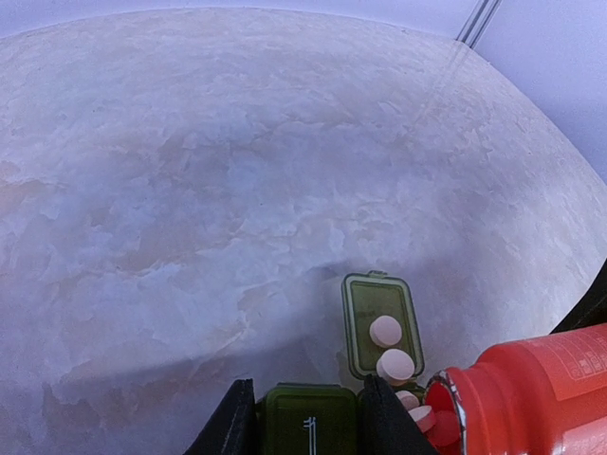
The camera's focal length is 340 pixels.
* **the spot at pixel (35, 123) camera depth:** 14cm.
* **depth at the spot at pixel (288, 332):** 12cm.
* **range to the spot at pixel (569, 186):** 30cm.
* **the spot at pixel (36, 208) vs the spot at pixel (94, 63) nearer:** The spot at pixel (36, 208).
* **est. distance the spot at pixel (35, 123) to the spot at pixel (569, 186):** 48cm.
